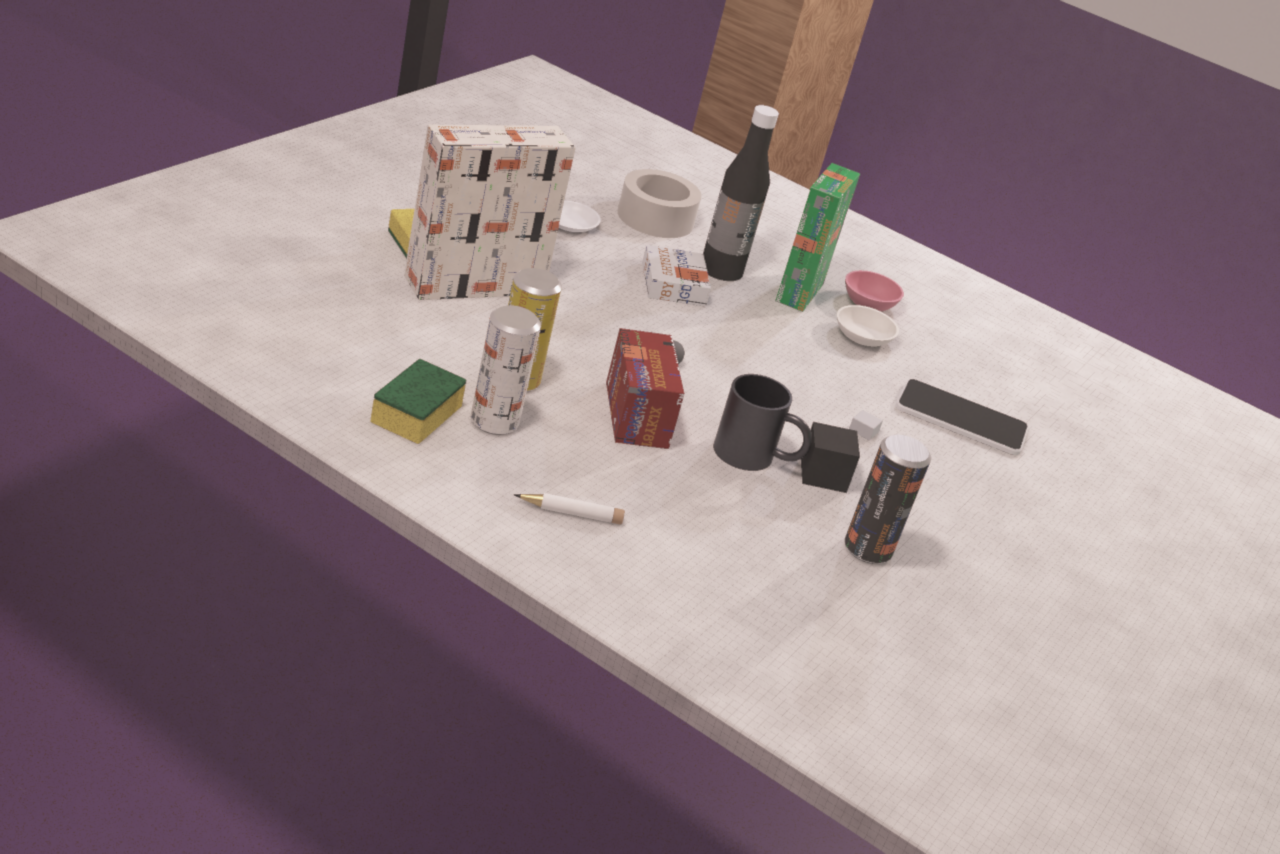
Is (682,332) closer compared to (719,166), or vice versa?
(682,332)

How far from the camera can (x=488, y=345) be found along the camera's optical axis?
1606 millimetres

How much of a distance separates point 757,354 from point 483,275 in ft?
1.14

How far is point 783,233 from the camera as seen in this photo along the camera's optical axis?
7.255 ft

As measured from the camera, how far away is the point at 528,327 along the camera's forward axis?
1.59 metres

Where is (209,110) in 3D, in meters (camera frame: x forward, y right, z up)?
(3.644, -1.005, 0.739)

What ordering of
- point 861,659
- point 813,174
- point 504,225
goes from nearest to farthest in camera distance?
1. point 861,659
2. point 504,225
3. point 813,174

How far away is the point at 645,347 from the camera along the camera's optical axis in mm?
1725

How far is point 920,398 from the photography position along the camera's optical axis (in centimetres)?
190.2

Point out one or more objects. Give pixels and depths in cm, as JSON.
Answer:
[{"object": "bottle", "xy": [741, 201], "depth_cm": 199.1}]

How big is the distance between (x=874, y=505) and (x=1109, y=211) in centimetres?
304.8

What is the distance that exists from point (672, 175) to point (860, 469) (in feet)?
2.00

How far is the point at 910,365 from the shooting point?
6.497 ft

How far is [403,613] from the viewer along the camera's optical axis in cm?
240.0

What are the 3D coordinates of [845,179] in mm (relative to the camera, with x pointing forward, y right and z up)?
(1990, 262, 316)

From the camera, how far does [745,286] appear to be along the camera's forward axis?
6.746 feet

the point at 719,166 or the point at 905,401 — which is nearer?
the point at 905,401

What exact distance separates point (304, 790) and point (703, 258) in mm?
883
